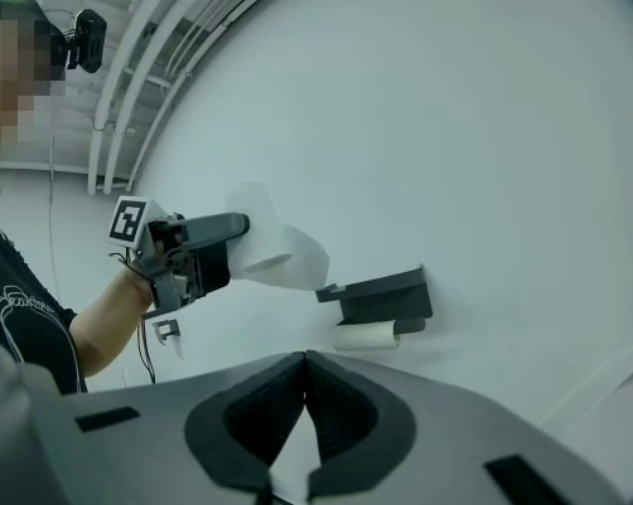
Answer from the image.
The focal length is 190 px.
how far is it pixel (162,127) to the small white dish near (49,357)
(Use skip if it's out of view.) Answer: skip
